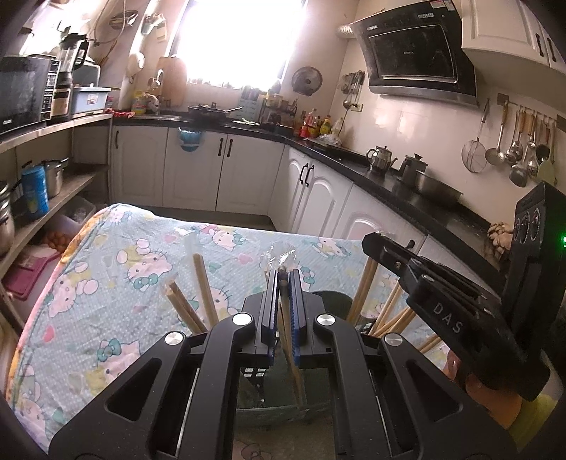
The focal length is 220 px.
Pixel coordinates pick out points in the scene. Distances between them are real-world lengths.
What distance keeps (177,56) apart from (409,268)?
2252 millimetres

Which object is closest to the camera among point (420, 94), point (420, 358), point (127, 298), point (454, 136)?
point (420, 358)

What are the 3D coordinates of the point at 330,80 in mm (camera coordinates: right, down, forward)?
(475, -1442, 1789)

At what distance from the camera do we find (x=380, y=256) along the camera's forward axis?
15.1 cm

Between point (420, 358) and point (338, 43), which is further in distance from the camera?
point (338, 43)

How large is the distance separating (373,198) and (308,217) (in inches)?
19.16

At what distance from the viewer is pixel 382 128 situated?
4.381 feet

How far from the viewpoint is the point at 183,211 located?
1511 mm

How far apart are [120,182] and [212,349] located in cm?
165.5

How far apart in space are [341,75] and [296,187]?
1449mm

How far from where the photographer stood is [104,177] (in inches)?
43.69

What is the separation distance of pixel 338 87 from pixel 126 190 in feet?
6.86

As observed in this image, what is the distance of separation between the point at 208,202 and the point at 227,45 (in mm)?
1502

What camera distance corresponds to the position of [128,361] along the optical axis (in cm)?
17.9

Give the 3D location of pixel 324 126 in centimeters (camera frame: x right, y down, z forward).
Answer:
(36.2, -86.4, 173.1)

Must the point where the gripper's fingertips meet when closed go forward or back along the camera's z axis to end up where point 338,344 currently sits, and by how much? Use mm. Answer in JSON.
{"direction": "back", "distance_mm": 64}

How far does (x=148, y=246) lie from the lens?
0.38 metres

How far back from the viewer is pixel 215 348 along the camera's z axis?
0.06 meters

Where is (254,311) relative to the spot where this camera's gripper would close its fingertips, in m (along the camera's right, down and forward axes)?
(-0.012, 0.003, -0.040)

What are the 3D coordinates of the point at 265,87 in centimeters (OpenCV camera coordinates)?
(-16.3, -129.2, 175.1)

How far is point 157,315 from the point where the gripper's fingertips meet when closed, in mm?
240

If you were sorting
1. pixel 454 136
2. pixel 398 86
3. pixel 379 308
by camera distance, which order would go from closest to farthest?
pixel 379 308 → pixel 454 136 → pixel 398 86

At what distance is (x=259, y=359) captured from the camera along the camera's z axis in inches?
2.69

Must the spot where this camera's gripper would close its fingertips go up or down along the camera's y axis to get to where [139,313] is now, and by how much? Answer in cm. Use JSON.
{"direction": "down", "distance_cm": 9.2}

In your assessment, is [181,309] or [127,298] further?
[127,298]

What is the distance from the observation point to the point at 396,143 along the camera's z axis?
47.94 inches

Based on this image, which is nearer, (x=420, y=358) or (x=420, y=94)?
(x=420, y=358)
